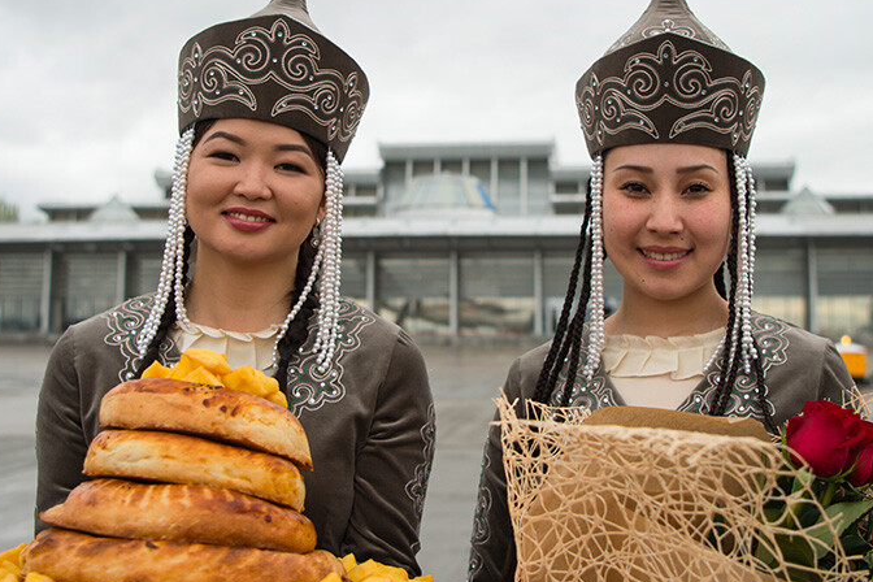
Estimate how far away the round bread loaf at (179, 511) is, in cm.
105.5
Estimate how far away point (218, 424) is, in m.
1.113
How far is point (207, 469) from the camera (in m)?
1.085
